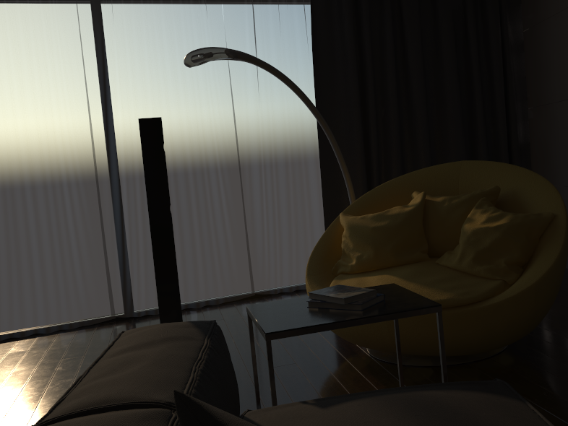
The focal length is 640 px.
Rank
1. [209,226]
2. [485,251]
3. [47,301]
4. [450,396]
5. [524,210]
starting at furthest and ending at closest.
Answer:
[209,226] > [47,301] > [524,210] > [485,251] > [450,396]

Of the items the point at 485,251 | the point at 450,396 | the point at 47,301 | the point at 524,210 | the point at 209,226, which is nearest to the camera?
the point at 450,396

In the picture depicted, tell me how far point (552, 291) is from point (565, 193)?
2.42 m

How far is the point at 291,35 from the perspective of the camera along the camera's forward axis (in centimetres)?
536

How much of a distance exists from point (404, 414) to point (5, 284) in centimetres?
399

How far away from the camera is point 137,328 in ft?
5.91

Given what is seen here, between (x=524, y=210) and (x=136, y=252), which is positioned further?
(x=136, y=252)

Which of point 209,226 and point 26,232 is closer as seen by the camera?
point 26,232

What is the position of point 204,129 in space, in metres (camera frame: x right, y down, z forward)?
(-0.63, -0.67, 5.18)

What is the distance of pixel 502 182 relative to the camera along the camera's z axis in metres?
3.65

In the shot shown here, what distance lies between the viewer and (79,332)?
484 centimetres

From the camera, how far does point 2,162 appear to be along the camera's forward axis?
478 centimetres

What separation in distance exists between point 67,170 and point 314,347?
2.35 meters

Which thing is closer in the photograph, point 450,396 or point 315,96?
point 450,396

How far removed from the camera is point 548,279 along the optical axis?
114 inches

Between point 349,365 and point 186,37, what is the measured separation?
9.82 feet

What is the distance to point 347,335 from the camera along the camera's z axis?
11.0ft

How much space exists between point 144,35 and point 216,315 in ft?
7.30

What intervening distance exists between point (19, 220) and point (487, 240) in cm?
337

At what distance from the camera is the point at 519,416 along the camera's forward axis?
1.54 meters

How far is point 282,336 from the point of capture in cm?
201

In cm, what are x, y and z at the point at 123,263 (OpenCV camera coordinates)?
(-121, 38, 500)

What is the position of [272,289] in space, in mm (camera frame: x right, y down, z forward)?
(-96, 635, 5372)
